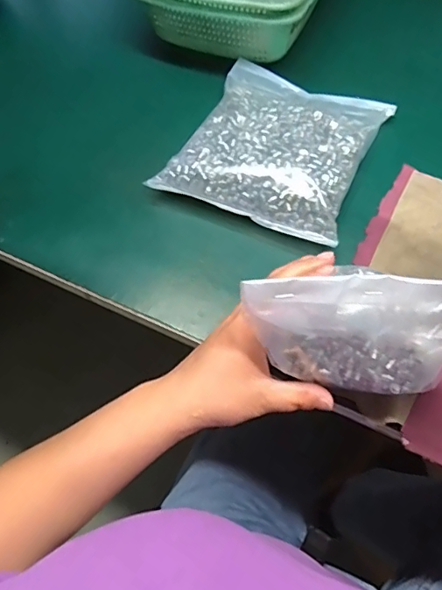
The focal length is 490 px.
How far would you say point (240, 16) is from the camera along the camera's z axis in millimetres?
490

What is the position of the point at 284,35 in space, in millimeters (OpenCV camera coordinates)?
(70, -288, 522)

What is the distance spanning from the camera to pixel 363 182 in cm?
48.3

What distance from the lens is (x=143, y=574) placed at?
254mm

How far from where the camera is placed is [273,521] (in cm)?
53.9

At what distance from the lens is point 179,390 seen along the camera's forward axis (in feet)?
1.15

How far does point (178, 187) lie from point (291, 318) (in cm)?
21.2

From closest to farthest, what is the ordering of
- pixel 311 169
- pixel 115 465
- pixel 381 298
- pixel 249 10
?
pixel 381 298 < pixel 115 465 < pixel 311 169 < pixel 249 10

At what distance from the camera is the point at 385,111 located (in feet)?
1.65

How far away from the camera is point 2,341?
47.48 inches

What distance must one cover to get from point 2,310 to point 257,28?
918 mm

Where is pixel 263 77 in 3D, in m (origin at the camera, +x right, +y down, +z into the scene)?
(0.049, -0.250, 0.546)

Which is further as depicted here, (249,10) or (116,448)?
(249,10)

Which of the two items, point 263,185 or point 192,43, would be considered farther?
point 192,43

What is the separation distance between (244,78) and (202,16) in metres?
0.08

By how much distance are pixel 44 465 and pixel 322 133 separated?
370mm

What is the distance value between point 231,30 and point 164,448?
1.390 feet

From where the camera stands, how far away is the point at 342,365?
340mm

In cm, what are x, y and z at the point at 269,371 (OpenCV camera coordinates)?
(3.4, 5.2, 34.6)

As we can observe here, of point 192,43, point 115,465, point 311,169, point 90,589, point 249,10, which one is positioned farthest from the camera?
point 192,43

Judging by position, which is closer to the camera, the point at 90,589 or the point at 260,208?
the point at 90,589

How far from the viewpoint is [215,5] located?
0.48 m

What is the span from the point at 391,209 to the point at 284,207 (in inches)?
4.40
